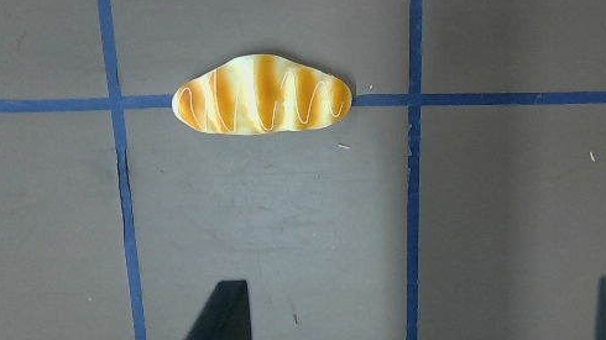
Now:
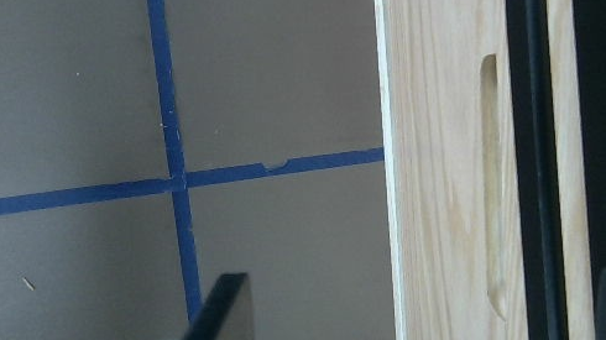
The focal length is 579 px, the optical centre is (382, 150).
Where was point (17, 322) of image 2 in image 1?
[578, 183]
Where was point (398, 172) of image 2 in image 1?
out of view
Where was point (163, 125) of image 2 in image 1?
out of view
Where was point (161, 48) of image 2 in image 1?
out of view
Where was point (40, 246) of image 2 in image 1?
[605, 131]
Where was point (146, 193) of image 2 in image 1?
out of view
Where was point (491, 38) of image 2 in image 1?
out of view
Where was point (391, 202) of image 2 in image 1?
out of view
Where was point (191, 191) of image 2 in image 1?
out of view
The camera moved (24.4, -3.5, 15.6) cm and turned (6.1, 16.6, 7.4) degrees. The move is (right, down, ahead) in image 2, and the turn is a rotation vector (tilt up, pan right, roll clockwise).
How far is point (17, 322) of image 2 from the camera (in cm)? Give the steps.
Same point in image 1: (578, 183)
Lens distortion: small
Corrected for the turn = (578, 183) rotated by (-6.1, -16.6, -7.4) degrees = (411, 228)
Shift in x = 411 - 17 = 394 px
Pixels from centre = 411 - 382 = 29 px
Depth = (focal length * move right - pixels from centre * move ahead) / shift = (579 * 24.4 - 29 * 15.6) / 394 = (14127.6 - 452.4) / 394 = 13675.2 / 394 = 34.7 cm
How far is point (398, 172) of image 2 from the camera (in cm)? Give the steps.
Same point in image 1: out of view, so can't triangulate
Estimated depth: about 38.6 cm
